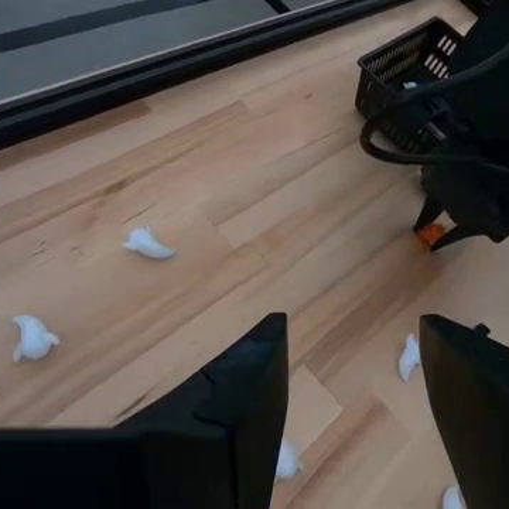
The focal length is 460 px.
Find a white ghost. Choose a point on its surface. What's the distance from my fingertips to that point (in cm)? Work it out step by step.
Where the fingertips would meet: at (363, 338), depth ≈ 11.0 cm
White ghost: at (37, 340), depth ≈ 26.7 cm
Ahead = object depth − fingertip depth = 26.7 − 11.0 = 15.7 cm
Right of the fingertips ≈ -17.7 cm
Down from the fingertips ≈ 2.9 cm
Distance = √(ahead² + right² + down²) = √(15.7² + (-17.7)² + 2.9²) = 23.8 cm
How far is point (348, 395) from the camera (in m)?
0.320
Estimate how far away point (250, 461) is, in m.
0.071
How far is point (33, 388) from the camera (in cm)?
26.1
